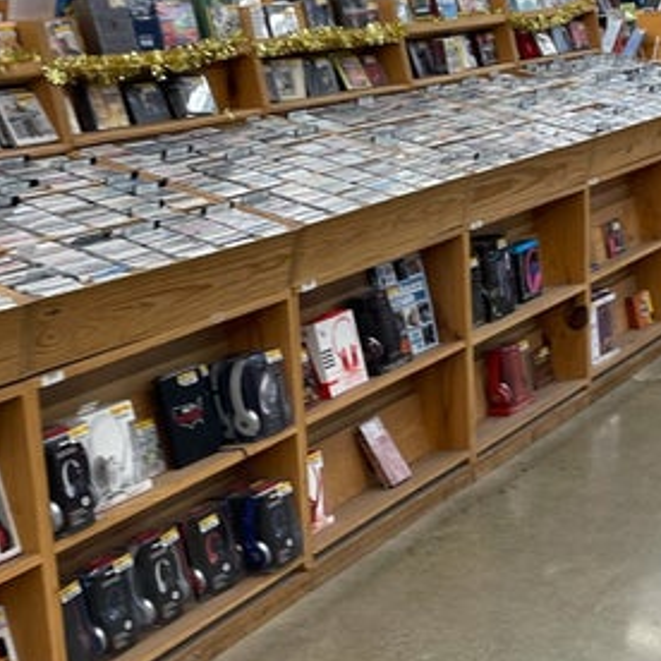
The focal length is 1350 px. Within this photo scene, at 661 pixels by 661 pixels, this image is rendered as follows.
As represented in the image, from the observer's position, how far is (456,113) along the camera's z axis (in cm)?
565

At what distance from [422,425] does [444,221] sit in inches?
32.3

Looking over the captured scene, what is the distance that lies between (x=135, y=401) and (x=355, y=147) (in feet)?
4.93

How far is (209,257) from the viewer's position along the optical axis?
142 inches

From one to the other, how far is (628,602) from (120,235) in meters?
1.84

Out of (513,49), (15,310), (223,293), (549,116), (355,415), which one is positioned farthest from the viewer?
(513,49)

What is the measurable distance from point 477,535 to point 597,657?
0.94 metres

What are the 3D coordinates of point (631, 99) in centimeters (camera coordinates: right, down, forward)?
(145, -111, 665)

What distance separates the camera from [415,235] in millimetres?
4640

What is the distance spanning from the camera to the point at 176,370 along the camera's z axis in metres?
3.88

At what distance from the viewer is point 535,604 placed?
13.2 feet

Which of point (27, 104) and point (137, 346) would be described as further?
point (27, 104)

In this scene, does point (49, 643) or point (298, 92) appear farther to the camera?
point (298, 92)

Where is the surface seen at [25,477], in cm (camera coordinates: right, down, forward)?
(-72, 35, 313)

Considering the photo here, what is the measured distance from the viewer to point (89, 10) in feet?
14.5

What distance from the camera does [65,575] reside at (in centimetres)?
350

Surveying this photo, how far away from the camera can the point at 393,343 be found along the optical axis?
15.3 ft

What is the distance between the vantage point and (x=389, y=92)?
5.87m

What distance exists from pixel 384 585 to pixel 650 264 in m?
3.23

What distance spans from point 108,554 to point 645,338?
3.72 metres

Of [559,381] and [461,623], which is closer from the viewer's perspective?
[461,623]

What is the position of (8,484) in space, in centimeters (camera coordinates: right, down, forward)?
(-76, 37, 316)

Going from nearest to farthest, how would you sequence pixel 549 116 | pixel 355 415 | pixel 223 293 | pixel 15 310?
pixel 15 310 → pixel 223 293 → pixel 355 415 → pixel 549 116
